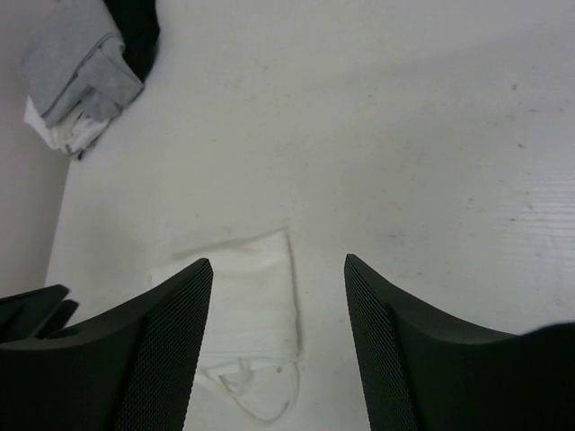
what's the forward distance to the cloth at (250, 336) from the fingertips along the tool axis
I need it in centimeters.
Close to 4.2 centimetres.
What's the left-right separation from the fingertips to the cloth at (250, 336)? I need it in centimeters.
That's 3.0 centimetres to the left.
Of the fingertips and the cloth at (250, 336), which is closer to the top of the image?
The fingertips are nearer the top of the image than the cloth at (250, 336).
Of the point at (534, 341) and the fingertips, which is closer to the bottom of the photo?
The point at (534, 341) is nearer the bottom of the photo than the fingertips.
